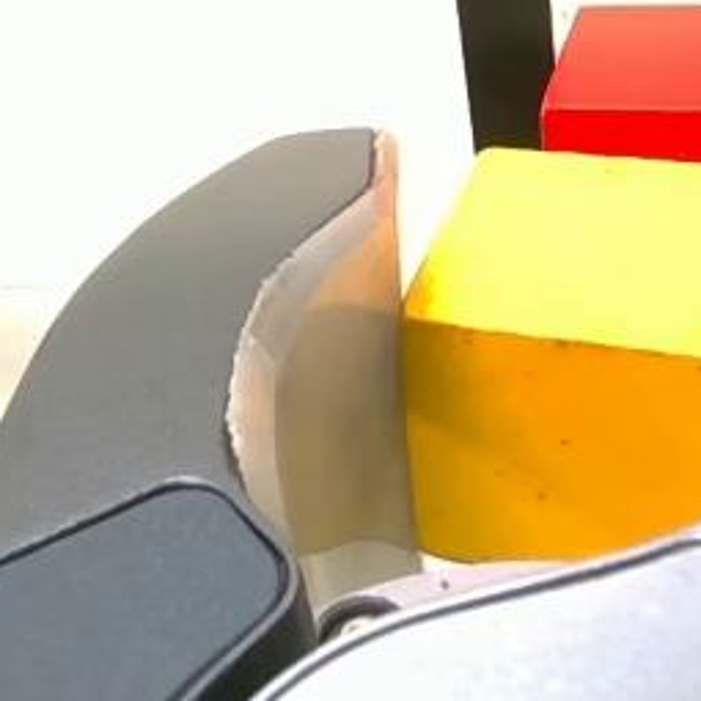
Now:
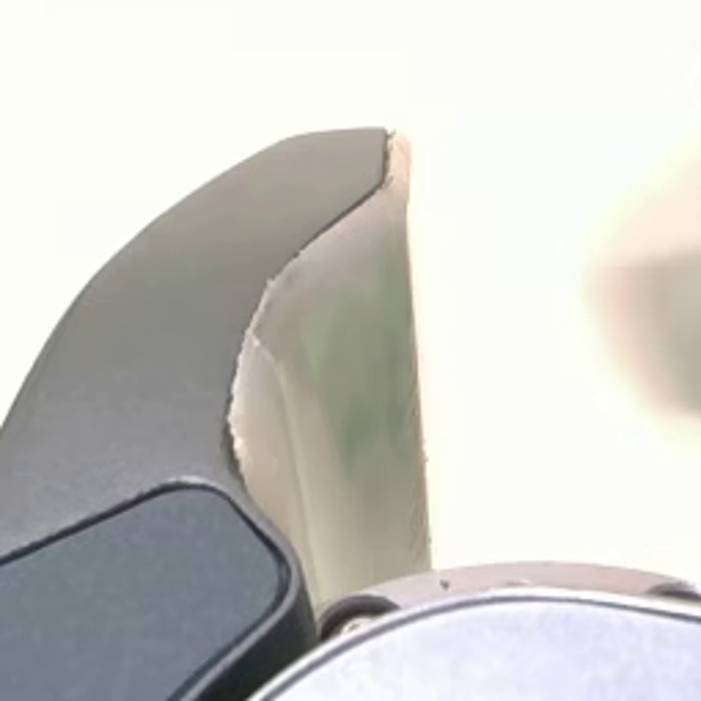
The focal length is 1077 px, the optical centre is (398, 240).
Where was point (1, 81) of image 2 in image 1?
out of view
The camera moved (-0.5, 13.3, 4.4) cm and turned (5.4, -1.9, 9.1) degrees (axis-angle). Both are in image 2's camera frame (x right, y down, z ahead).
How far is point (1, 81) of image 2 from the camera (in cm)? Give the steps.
Same point in image 1: out of view, so can't triangulate
Depth by eye ≈ 27.1 cm
